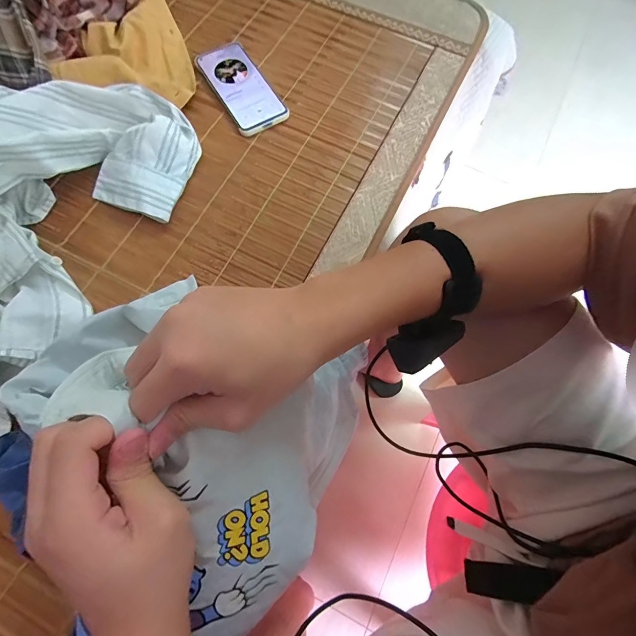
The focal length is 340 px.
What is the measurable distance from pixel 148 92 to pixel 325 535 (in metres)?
0.833

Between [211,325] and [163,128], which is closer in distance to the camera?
[211,325]

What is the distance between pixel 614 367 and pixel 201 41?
0.691 meters

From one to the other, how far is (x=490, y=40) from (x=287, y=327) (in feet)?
2.400

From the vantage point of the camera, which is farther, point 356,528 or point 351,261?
point 356,528

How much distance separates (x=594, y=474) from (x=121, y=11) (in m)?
0.818

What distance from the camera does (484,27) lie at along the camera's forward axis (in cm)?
53.1

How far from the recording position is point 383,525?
726mm

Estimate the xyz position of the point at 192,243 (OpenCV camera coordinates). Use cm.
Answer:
(-15.3, -9.1, 41.5)

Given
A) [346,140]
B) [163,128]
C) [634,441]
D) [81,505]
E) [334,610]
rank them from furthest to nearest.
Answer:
[334,610], [346,140], [163,128], [634,441], [81,505]

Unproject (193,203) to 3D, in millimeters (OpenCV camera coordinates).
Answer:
(-158, -145, 433)

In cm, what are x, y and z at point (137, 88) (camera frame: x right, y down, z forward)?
(-22.3, -28.4, 42.0)

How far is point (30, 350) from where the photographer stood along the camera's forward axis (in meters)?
0.339

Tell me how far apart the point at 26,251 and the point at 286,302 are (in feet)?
1.063

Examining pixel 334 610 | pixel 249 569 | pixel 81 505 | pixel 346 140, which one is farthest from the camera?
pixel 334 610

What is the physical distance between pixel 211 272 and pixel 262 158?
0.176 metres

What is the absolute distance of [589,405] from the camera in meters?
0.329

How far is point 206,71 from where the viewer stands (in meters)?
0.488

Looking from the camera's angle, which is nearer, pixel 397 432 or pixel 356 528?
pixel 356 528

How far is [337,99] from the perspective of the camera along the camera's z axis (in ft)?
1.595

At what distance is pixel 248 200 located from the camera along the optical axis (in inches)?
17.16

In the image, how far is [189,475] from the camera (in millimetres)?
220

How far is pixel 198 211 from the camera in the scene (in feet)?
1.407
